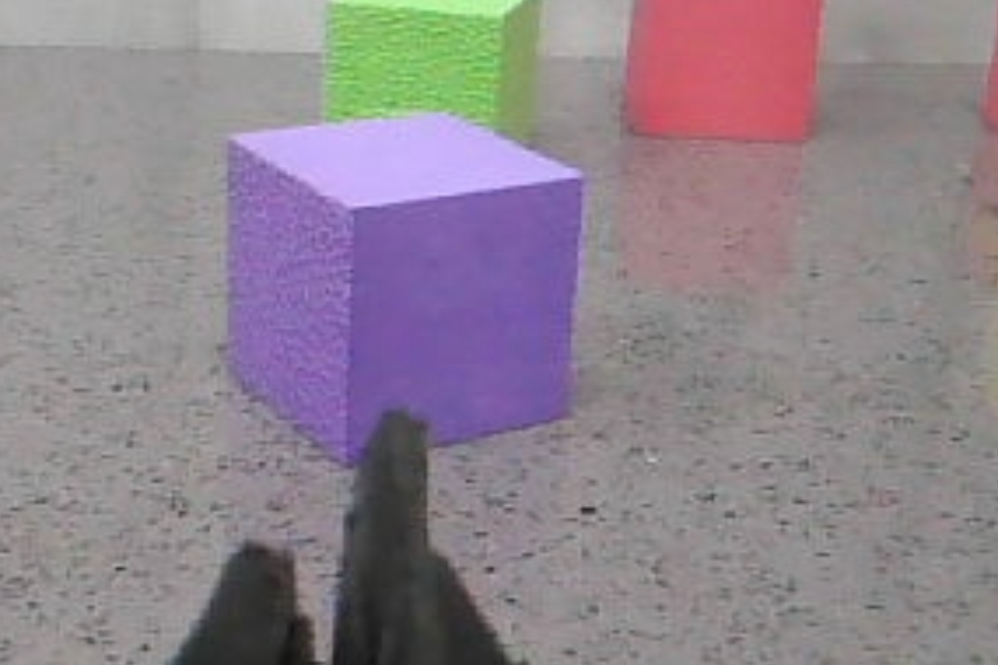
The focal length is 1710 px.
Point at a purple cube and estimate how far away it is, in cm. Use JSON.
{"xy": [404, 250], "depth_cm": 36.2}
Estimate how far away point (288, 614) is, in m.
0.108
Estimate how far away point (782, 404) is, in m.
0.411
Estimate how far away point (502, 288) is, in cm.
37.7
